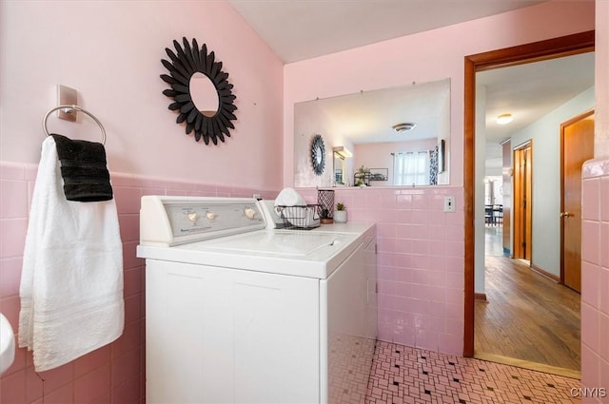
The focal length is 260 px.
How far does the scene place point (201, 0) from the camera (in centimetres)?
139

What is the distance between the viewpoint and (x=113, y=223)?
0.88 metres

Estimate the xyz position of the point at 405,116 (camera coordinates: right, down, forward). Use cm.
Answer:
(77, -65, 196)

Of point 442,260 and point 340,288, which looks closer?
point 340,288

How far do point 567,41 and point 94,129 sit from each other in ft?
8.27

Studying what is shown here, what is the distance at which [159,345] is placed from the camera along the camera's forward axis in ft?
3.03

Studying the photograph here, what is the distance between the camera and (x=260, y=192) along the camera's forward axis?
191 centimetres

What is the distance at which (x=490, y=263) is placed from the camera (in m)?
4.27

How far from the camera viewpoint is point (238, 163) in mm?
1697

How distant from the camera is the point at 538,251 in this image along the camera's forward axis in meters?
3.77

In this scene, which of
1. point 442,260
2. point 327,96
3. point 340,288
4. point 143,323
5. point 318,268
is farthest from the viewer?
point 327,96

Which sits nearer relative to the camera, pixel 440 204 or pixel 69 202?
pixel 69 202

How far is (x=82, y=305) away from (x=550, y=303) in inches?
146

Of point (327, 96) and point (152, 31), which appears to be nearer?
point (152, 31)

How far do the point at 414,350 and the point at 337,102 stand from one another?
1.97 m

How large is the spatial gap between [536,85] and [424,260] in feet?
8.03

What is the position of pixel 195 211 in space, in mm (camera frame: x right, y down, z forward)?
(-463, 40, 1092)

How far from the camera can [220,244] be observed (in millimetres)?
982

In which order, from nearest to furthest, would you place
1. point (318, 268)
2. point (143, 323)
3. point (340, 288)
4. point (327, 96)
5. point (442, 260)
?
point (318, 268)
point (340, 288)
point (143, 323)
point (442, 260)
point (327, 96)

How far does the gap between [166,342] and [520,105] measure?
4.38m

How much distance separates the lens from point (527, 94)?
9.66ft

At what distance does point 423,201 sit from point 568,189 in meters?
2.60

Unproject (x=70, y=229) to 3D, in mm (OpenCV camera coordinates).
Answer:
(-704, 83, 774)
